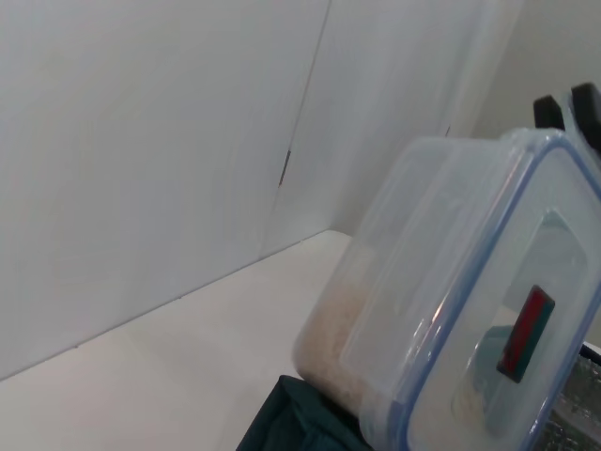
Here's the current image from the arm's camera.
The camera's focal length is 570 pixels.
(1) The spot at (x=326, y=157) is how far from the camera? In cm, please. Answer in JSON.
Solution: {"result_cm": 72.1}
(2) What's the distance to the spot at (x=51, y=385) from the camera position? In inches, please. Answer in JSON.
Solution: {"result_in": 17.2}
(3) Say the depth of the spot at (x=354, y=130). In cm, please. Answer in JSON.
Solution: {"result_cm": 75.9}
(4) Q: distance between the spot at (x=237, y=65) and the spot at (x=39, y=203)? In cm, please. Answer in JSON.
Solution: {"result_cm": 20.0}
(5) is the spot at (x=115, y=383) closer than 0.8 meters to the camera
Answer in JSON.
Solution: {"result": true}
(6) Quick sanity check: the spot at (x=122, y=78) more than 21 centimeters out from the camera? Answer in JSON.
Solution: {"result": true}
